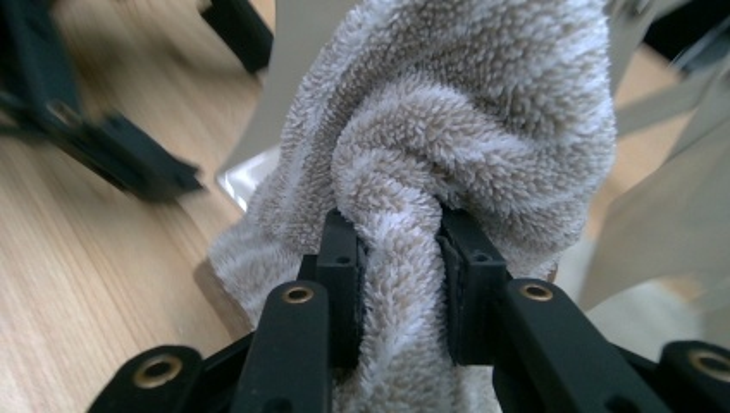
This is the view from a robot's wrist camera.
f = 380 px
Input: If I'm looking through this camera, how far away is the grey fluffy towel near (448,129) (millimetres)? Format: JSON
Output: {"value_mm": 77}
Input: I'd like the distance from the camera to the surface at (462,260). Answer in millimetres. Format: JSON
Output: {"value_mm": 74}
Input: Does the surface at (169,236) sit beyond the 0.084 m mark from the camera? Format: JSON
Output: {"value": true}
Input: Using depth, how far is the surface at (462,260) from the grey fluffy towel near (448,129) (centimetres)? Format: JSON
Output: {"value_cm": 2.7}
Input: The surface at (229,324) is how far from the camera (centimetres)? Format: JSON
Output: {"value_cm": 12.9}
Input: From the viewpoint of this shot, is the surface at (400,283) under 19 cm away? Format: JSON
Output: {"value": true}
